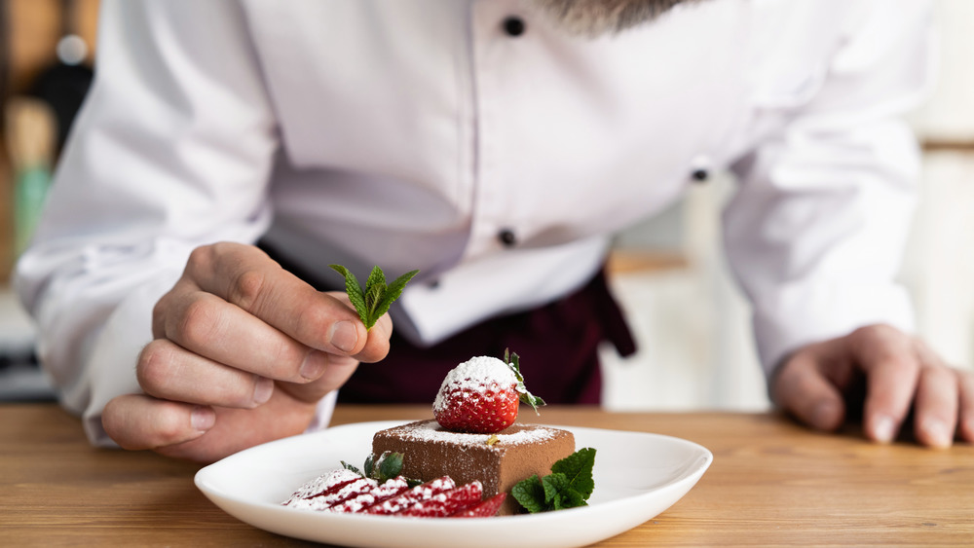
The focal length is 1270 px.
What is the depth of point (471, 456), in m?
0.539
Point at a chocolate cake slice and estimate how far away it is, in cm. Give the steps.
Pixel: (475, 455)
Edges: (372, 449), (571, 453)
Size in pixels = √((571 - 372)² + (453 - 449)²) = 199 px
Actual size ≈ 8.5 cm
Distance from the camera = focal length × actual size / size in pixels = 1270 × 8.5 / 199 = 54.2 cm
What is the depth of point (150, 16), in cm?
75.4
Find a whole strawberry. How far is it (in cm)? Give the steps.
Pixel: (482, 395)
Edges: (433, 414), (523, 381)
Size in pixels = √((523 - 433)² + (414 - 381)²) = 96 px
Actual size ≈ 4.2 cm
Distance from the camera = focal length × actual size / size in pixels = 1270 × 4.2 / 96 = 55.6 cm
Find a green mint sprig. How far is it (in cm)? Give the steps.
Pixel: (372, 293)
Edges: (346, 292), (401, 292)
Size in pixels = 401 - 346 = 55 px
Actual size ≈ 2.3 cm
Distance from the camera = focal length × actual size / size in pixels = 1270 × 2.3 / 55 = 53.1 cm
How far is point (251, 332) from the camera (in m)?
0.559
